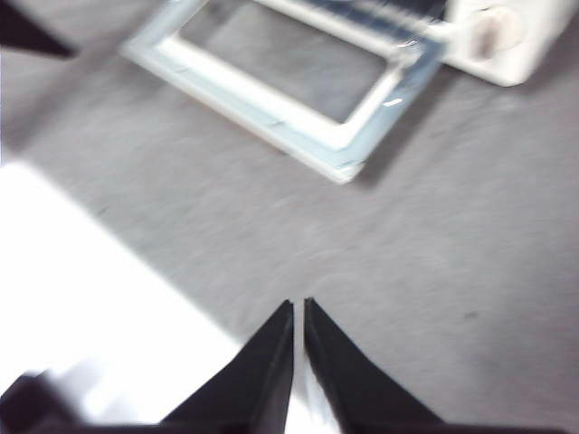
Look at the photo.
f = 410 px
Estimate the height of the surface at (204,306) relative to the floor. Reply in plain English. The surface at (204,306) is 0.000 metres above the floor.
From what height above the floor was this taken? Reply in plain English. The lens's height over the floor is 0.336 metres.
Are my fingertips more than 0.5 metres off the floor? No
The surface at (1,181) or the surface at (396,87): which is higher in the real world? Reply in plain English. The one that's higher is the surface at (396,87).
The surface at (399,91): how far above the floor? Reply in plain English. Relative to the floor, the height of the surface at (399,91) is 0.036 metres.
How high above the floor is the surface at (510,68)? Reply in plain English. Measured up from the floor, the surface at (510,68) is at 0.045 metres.
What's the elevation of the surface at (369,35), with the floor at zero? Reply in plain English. Relative to the floor, the height of the surface at (369,35) is 0.024 metres.
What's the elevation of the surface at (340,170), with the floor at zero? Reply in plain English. Measured up from the floor, the surface at (340,170) is at 0.047 metres.
